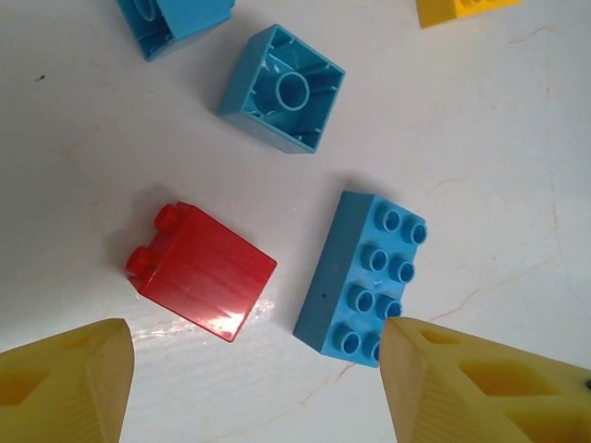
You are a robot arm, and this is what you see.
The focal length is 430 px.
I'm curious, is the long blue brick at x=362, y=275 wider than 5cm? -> No
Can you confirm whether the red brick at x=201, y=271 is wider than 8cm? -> No
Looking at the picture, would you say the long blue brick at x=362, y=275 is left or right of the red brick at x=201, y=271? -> Right
